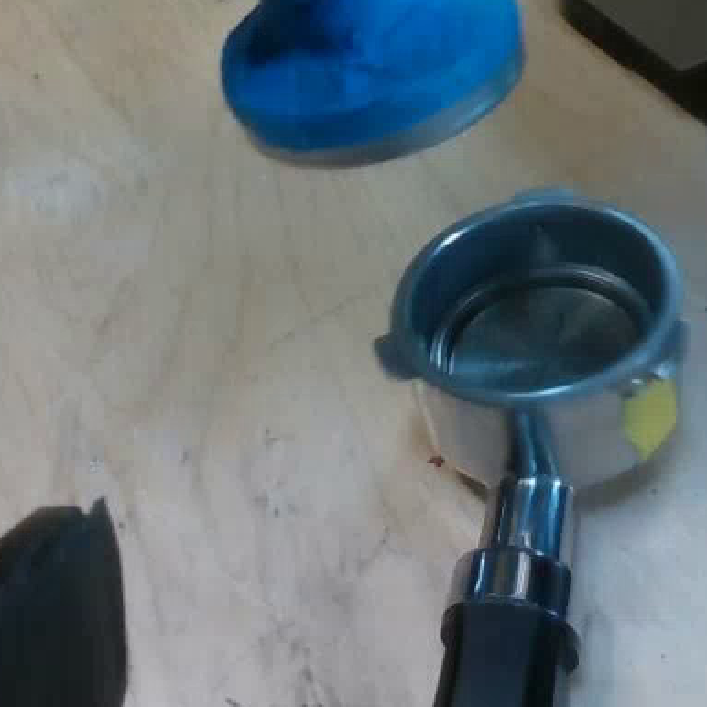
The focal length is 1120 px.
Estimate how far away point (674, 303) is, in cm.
22.5
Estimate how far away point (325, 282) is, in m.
0.290
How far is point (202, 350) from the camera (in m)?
0.279
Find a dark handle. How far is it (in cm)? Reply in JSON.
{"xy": [511, 654], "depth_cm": 19.6}
